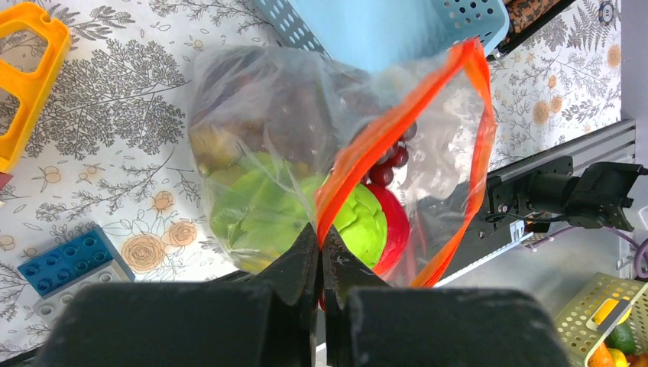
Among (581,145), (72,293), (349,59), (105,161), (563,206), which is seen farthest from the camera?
(581,145)

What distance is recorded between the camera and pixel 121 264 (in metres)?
0.312

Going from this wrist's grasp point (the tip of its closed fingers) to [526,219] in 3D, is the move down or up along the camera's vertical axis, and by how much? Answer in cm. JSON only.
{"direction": "down", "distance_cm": 3.7}

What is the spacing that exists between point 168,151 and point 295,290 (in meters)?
0.300

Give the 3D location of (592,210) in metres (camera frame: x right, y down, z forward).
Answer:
(0.352, 0.031, 0.429)

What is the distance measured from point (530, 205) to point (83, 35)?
2.052 ft

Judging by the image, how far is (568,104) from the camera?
568mm

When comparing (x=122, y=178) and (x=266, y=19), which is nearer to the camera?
(x=122, y=178)

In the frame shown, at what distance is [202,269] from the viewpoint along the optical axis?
0.357 meters

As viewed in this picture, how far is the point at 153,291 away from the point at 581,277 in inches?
32.90

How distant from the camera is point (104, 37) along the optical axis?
29.4 cm

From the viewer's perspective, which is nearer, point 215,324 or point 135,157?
point 215,324

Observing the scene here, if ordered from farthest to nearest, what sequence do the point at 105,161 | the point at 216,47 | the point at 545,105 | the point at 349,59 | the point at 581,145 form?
the point at 581,145 > the point at 545,105 > the point at 349,59 > the point at 216,47 > the point at 105,161

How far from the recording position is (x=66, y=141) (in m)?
0.293

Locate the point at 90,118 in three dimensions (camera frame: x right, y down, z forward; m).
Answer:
(-0.216, -0.062, 0.298)

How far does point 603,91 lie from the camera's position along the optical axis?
0.603 meters

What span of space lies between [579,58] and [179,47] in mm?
636

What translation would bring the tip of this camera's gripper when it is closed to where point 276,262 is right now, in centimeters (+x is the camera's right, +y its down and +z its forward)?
(-1.2, 0.3, -5.4)

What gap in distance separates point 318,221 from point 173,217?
262mm

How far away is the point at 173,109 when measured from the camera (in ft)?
1.063

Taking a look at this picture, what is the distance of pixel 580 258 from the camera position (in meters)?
0.643

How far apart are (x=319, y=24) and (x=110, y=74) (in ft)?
0.717

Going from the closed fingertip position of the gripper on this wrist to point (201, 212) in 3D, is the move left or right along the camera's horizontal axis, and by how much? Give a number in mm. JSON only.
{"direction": "left", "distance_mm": 130}

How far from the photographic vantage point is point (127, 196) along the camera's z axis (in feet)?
1.045

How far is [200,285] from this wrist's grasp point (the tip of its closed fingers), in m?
0.116

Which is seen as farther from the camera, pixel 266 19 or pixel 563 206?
pixel 563 206

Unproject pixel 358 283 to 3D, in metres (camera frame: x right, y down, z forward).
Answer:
(0.008, 0.024, 0.082)
